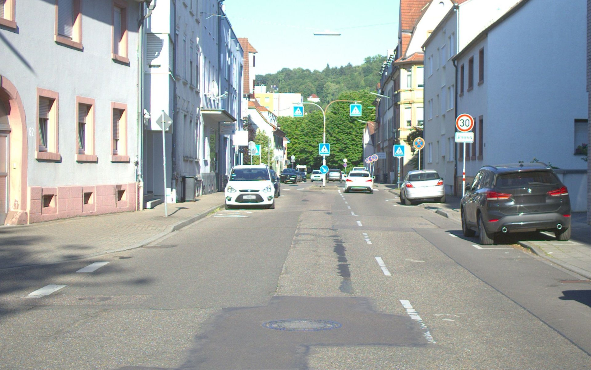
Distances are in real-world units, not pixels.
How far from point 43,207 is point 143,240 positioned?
474 cm

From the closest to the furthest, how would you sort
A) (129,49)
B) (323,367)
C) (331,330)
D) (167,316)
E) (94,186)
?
(323,367), (331,330), (167,316), (94,186), (129,49)

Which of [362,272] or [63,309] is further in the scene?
[362,272]

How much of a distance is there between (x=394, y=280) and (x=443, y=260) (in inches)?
131

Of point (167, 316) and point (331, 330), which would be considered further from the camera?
point (167, 316)

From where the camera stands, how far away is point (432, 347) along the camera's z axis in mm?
9239

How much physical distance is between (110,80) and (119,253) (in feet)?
40.4

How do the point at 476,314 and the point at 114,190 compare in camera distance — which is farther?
the point at 114,190

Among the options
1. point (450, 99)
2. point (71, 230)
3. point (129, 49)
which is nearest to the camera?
point (71, 230)

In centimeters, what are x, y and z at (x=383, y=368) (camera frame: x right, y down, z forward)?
(70, 144, 819)

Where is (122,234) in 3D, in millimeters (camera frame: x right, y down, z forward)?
(-3794, 1159, 23320)

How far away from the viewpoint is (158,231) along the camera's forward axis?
25.1 metres

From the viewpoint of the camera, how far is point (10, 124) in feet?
81.0

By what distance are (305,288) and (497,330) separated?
3841 millimetres

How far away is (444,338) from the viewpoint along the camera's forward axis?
9.72 m

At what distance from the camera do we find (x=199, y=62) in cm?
4735

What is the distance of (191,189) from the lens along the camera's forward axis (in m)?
43.5

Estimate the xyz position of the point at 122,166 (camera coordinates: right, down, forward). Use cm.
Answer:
(-505, -43, 3121)

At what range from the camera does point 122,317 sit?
35.4ft

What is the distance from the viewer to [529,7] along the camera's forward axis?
43064 mm

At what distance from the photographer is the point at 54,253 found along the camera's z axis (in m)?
18.1

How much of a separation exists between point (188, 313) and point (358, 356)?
298 centimetres

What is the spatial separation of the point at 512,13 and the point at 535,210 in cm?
3430
